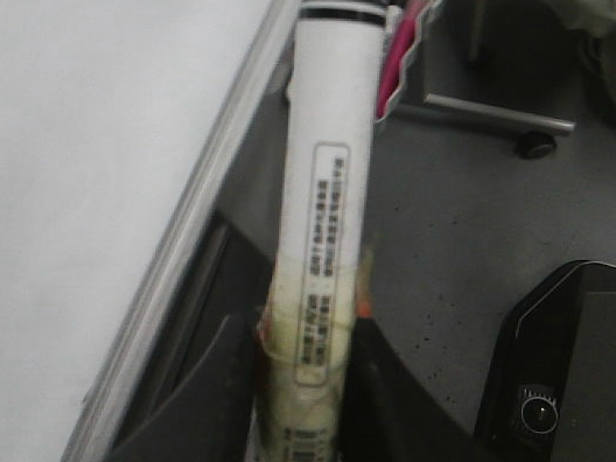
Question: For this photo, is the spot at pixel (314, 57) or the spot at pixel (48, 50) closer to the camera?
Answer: The spot at pixel (314, 57).

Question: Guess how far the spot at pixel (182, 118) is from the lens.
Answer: 11.3 inches.

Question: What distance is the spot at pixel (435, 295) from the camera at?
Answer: 42.6 inches.

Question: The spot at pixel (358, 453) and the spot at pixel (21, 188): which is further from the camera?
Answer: The spot at pixel (21, 188).

